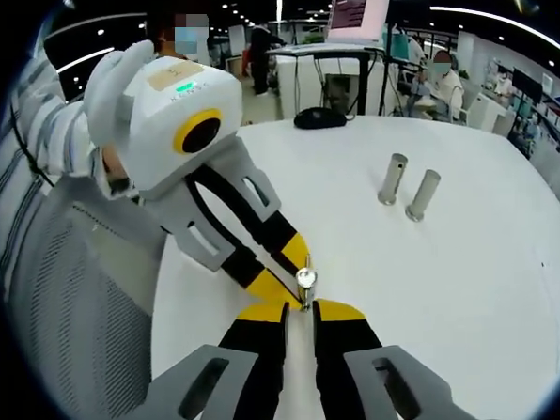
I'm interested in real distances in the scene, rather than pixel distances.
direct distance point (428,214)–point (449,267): 7.8 centimetres
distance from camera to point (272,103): 257.5 centimetres
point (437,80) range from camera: 113.7 centimetres
